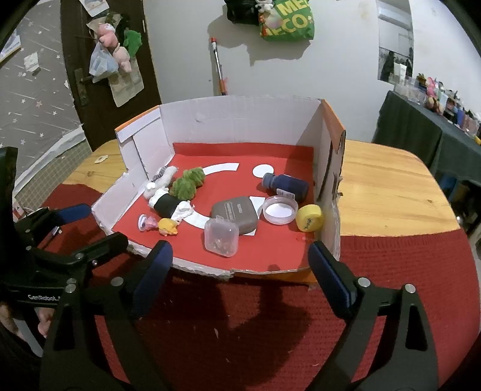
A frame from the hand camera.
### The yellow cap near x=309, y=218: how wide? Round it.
0.03 m

